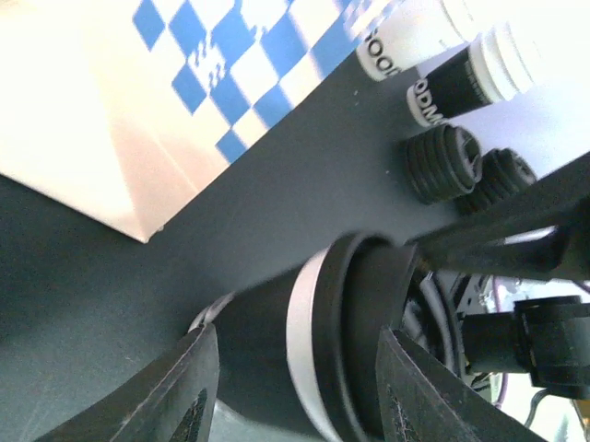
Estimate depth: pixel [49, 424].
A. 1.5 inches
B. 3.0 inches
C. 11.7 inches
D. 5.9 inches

D

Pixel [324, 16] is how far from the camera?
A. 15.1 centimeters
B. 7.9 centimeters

B

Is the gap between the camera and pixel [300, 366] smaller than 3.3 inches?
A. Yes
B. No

B

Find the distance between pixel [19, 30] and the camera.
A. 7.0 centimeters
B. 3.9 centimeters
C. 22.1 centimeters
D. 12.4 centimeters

D

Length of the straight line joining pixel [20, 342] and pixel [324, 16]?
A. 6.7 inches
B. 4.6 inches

A

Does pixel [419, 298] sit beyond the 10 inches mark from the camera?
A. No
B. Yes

A

